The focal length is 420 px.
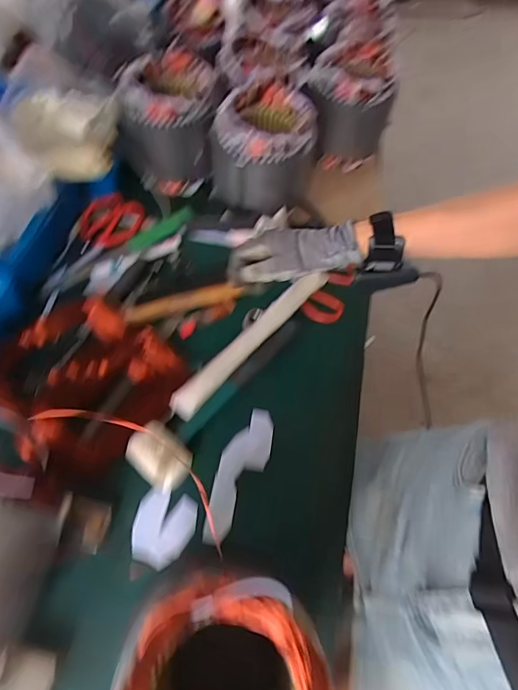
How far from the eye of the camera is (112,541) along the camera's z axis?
463mm

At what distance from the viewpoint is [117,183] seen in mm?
650

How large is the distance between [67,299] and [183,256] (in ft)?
0.622

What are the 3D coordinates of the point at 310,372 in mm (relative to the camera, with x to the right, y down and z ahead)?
(89, 48, 716)

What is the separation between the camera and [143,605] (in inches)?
18.07

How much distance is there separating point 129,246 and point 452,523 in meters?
0.548

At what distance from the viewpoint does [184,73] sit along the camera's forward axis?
2.088 feet

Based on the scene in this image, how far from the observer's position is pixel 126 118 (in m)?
0.612

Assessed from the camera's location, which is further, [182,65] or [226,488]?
[182,65]

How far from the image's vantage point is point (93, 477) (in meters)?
0.473

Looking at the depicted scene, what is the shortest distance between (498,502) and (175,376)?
39.1 centimetres

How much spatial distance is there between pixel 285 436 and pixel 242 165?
45.6 cm

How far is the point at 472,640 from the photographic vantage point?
303 mm

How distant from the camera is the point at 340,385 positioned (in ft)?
2.366

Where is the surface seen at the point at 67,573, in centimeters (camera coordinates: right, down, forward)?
(-19.6, 23.4, 42.5)

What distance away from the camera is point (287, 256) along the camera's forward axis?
45.2cm

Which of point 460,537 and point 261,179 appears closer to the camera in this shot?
point 460,537

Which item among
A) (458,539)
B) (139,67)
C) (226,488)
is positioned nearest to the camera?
(458,539)

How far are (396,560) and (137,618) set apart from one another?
284mm

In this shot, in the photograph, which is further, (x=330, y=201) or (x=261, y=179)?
(x=330, y=201)

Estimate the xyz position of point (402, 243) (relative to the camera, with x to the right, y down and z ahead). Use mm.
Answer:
(146, -103, 421)

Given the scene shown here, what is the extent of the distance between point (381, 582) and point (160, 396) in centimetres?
34.6

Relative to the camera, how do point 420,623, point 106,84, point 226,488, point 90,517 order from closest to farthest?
point 420,623, point 90,517, point 226,488, point 106,84
